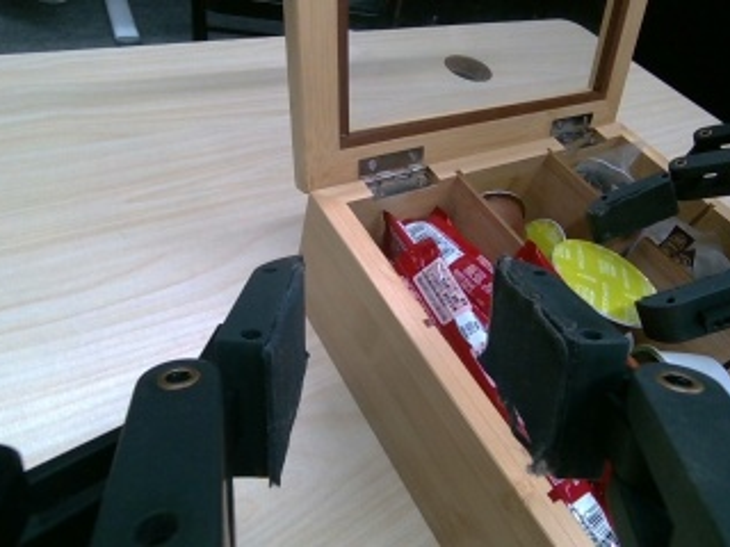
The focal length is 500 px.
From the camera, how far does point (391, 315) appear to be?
0.19m

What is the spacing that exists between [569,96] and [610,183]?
2.27 inches

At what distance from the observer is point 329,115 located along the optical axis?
211mm

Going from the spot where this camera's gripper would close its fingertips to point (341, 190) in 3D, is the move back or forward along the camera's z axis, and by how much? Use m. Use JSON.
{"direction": "forward", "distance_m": 0.112}

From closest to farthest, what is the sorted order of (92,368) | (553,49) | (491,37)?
(92,368), (491,37), (553,49)

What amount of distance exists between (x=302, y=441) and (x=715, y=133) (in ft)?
0.78

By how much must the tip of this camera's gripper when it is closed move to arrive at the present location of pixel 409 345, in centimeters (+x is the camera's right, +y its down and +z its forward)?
(0.8, 1.9, 7.0)

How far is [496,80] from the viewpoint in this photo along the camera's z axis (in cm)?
27.4

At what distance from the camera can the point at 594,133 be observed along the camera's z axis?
31.1 centimetres

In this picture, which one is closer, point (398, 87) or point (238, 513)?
point (238, 513)

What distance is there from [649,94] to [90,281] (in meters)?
0.58

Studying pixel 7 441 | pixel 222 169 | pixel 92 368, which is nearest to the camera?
pixel 7 441

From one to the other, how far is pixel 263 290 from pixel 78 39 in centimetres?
177.6

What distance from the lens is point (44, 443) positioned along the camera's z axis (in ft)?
0.66

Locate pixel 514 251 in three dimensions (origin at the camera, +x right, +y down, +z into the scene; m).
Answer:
(0.070, -0.010, 0.232)

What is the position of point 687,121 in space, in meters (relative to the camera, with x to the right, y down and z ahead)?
(0.339, -0.159, 0.521)

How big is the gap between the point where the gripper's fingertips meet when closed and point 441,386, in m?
0.07

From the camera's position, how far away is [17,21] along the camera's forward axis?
1.47m

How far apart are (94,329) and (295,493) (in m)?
0.12

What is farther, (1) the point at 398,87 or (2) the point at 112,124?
(2) the point at 112,124

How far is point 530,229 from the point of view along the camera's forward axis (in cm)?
27.6

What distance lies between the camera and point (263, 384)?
0.247 feet

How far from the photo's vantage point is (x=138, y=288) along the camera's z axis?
0.837ft

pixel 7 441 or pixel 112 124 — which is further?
pixel 112 124

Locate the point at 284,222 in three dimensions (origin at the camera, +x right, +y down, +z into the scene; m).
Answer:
(-0.050, -0.032, 0.307)

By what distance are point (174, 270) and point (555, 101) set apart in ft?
0.78

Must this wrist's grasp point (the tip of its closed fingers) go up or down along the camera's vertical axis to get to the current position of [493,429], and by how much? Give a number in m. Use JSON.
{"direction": "down", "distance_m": 0.044}
